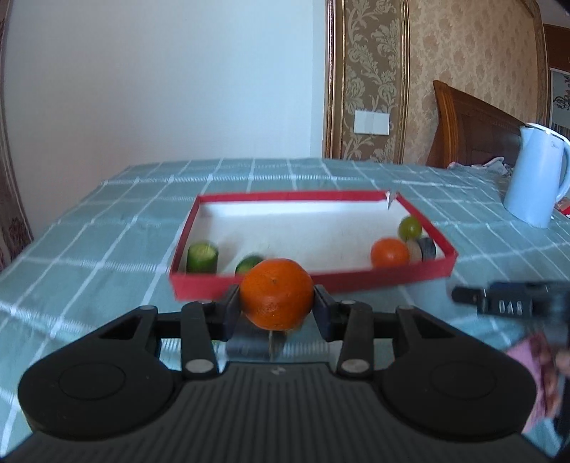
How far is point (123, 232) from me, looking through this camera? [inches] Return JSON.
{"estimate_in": 13.9}
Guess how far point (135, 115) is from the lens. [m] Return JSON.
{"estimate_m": 0.751}
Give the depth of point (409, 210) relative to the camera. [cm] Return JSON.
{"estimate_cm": 38.2}
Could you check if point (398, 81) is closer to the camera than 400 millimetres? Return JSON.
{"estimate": false}
